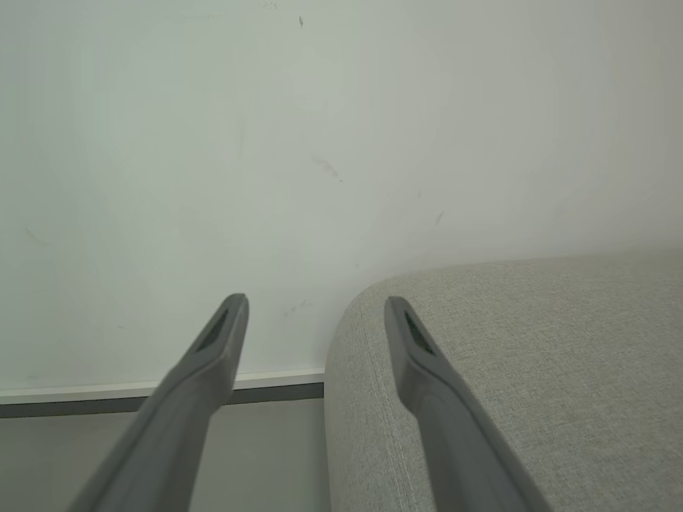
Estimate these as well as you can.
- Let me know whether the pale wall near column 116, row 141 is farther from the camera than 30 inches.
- no
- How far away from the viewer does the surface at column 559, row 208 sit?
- 21.0 inches
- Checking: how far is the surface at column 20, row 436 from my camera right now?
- 21.5 inches
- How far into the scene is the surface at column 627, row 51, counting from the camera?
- 17.6 inches
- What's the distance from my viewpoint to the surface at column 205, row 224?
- 19.1 inches
